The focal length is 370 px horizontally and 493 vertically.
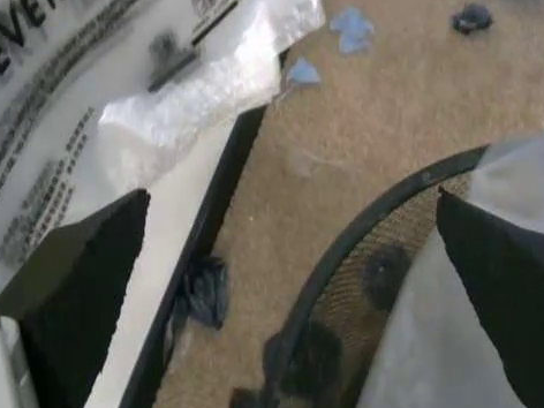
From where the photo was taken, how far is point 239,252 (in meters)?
0.478

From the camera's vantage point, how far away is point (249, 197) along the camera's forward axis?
0.505m

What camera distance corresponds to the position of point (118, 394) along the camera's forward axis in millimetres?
368

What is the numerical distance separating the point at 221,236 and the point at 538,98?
0.428 meters

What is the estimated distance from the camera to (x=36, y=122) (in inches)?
8.26

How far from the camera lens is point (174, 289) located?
427mm

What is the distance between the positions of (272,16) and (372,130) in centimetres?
28.9

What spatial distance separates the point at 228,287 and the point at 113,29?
0.295m

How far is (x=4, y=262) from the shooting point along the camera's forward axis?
0.677 feet

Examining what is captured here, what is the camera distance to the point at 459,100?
20.03 inches

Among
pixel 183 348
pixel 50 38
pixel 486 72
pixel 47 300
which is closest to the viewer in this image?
pixel 47 300

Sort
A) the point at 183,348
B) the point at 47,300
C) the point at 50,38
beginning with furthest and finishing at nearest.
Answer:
the point at 183,348 > the point at 50,38 > the point at 47,300

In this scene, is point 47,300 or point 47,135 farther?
point 47,135

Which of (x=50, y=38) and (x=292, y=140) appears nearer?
(x=50, y=38)

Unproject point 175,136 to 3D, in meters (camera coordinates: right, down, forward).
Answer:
(-0.069, -0.037, 0.270)

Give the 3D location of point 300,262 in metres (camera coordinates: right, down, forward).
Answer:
(0.035, 0.053, 0.461)

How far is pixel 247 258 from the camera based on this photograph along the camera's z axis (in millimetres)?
474

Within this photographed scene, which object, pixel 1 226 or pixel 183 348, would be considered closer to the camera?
pixel 1 226

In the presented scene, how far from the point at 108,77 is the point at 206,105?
0.068 meters

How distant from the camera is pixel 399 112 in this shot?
0.519m

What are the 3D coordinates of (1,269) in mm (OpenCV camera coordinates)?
(-152, 27, 205)

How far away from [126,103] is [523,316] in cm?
23.2

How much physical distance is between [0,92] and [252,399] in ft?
1.070
